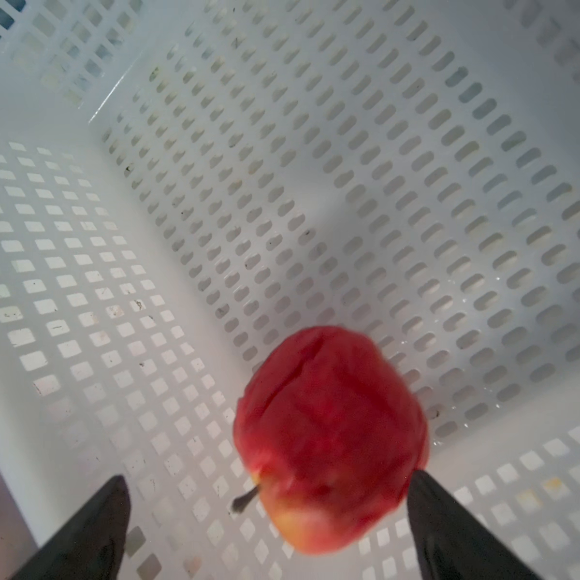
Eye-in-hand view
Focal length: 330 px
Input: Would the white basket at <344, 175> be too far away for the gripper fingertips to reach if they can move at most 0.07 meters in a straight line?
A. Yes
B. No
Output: A
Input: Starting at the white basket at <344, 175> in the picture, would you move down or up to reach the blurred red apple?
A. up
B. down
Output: B
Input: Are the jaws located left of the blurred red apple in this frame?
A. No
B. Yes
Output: B
